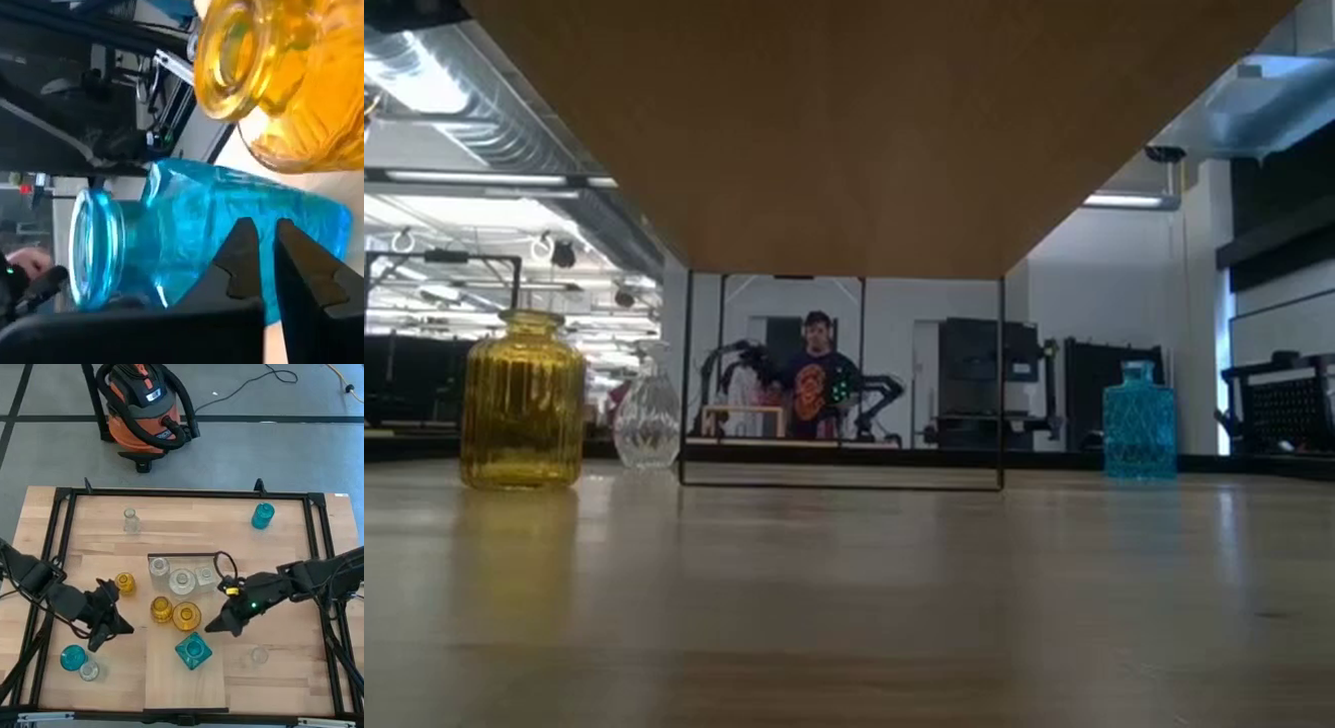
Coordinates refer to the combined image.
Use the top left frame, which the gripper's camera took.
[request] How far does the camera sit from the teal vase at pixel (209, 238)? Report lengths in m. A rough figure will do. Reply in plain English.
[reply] The range from the camera to the teal vase at pixel (209, 238) is 0.14m.
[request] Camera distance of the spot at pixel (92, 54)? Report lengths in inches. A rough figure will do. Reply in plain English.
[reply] The spot at pixel (92, 54) is at a depth of 109in.
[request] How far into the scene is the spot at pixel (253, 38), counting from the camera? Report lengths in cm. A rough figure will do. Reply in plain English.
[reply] From the viewpoint of this photo, the spot at pixel (253, 38) is 10cm away.
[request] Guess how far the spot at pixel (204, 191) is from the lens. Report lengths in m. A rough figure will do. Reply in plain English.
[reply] Seen from the camera, the spot at pixel (204, 191) lies at a depth of 0.14m.
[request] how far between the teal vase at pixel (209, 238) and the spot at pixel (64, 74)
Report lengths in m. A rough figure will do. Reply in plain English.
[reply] From the teal vase at pixel (209, 238) to the spot at pixel (64, 74) it is 2.82m.
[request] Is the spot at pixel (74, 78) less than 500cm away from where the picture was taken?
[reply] Yes
